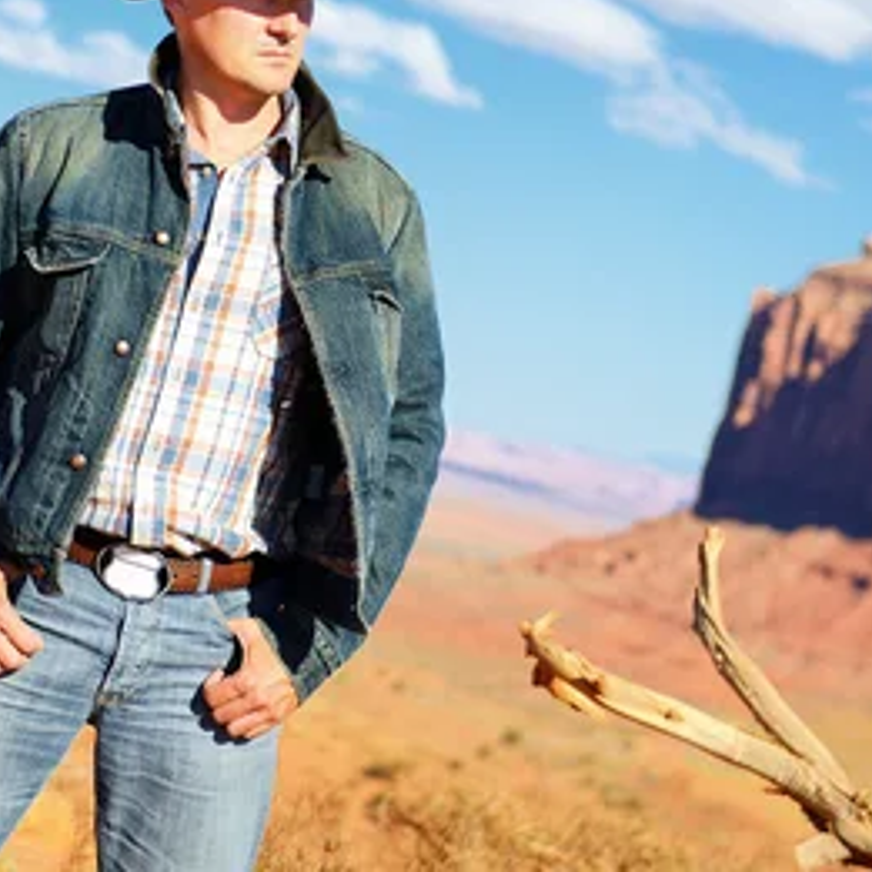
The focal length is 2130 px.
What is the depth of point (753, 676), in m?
2.867
